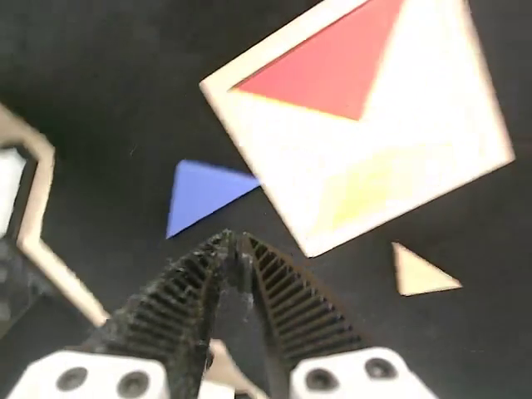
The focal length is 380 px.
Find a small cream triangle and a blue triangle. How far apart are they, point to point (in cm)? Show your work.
Small cream triangle: pixel (421, 272), depth ~ 24.0 cm
Blue triangle: pixel (200, 191), depth ~ 22.0 cm
Gap across the image ~ 14.6 cm
Depth gap = 24.0 - 22.0 = 2.0 cm
Distance = sqrt(gap across the image**2 + depth gap**2) = sqrt(14.6**2 + 2.0**2) = 14.7 cm
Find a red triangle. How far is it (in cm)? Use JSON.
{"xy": [333, 61], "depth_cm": 18.9}
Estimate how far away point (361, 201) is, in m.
0.218
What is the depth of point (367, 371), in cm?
7.8
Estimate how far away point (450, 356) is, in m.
0.264
